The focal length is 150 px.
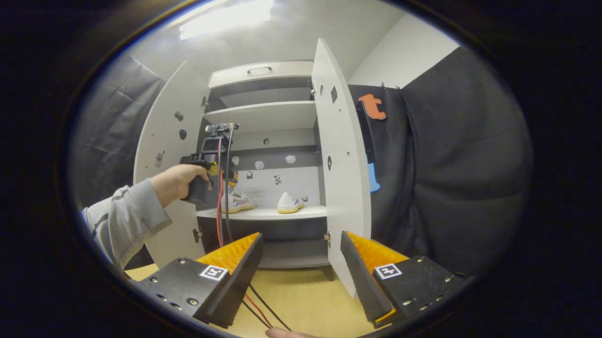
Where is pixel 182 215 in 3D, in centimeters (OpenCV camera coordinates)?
(-36.8, 15.3, 34.0)

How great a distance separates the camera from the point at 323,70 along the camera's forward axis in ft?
1.054

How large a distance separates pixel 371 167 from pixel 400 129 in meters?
0.425

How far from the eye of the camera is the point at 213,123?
59.9 cm

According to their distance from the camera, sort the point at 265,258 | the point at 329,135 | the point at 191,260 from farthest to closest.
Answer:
the point at 265,258 → the point at 329,135 → the point at 191,260

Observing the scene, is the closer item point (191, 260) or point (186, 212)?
point (191, 260)

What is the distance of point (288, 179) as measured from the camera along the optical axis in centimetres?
75.6

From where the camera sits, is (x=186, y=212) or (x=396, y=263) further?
(x=186, y=212)

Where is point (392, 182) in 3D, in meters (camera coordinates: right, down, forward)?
(0.628, 0.084, 0.900)

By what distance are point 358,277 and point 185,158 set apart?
0.442 meters

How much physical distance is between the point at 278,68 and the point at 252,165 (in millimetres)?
558

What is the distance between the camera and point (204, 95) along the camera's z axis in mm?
460

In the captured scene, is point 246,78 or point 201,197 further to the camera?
point 246,78

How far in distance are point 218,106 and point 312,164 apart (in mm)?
608

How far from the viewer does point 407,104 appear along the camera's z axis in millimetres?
911

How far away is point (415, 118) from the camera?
2.835 feet

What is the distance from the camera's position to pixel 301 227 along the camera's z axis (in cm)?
68.1

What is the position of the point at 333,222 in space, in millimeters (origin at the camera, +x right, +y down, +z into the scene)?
(84, 152, 372)

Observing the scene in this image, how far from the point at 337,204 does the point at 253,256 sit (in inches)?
10.25

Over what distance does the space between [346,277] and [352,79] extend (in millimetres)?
2660

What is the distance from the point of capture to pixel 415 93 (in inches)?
30.66

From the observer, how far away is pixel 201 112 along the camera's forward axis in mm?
464

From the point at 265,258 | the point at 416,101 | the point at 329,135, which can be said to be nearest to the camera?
the point at 329,135
